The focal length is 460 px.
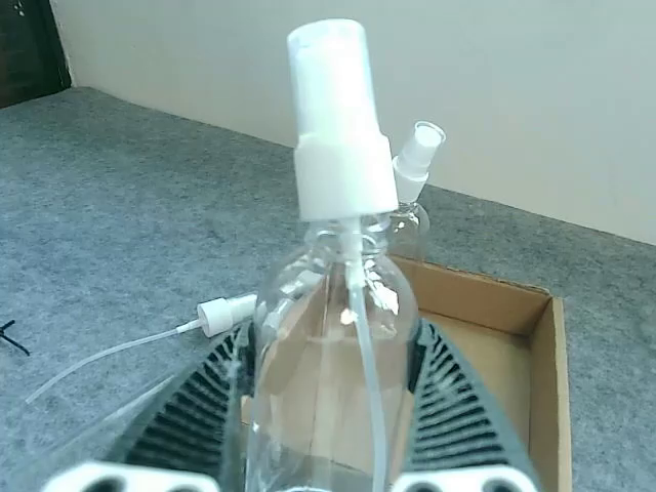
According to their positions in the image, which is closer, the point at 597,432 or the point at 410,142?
the point at 410,142

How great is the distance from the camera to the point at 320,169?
0.348 ft

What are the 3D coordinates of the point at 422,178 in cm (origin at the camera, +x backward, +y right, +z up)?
(-25.0, 4.5, 3.7)

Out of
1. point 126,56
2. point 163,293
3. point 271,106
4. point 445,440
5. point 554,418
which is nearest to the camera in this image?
point 445,440

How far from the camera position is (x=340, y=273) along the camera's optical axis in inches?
4.27

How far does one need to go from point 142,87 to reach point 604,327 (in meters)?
0.608

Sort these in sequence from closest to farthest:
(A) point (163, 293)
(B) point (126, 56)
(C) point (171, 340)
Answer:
(C) point (171, 340) → (A) point (163, 293) → (B) point (126, 56)

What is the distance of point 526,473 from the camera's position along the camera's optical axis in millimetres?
76

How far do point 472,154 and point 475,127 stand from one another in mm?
27

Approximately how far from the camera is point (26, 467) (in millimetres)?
232

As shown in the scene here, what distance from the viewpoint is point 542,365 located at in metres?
0.273

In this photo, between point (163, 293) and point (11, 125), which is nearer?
point (163, 293)

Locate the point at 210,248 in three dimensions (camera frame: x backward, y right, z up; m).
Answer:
(-0.387, -0.108, -0.002)

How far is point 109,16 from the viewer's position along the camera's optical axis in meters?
0.594

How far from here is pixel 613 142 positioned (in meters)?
0.394

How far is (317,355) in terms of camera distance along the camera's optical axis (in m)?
0.111

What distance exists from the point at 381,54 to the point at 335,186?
0.388 m

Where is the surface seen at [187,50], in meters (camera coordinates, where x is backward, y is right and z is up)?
(-0.561, -0.184, 0.237)

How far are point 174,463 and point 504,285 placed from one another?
26.4cm

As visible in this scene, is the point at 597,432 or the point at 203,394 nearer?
the point at 203,394

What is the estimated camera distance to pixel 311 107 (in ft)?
0.347

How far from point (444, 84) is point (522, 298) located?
23.0 centimetres
